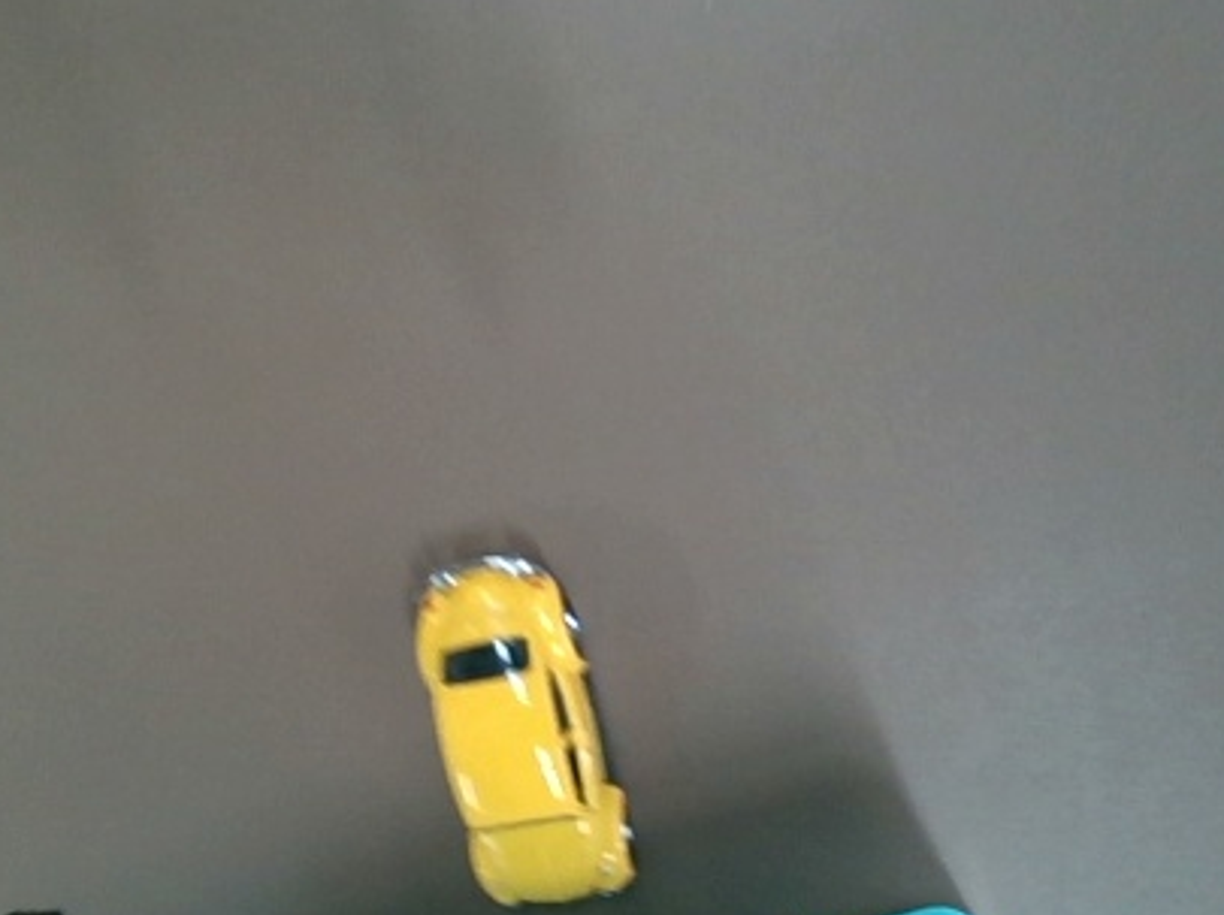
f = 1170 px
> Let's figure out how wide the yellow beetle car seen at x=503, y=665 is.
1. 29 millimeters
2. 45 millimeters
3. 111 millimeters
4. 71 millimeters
2
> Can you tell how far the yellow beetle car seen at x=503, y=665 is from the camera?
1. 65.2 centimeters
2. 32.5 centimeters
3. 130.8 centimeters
2
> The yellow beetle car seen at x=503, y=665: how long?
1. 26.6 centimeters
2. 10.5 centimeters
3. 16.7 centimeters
2
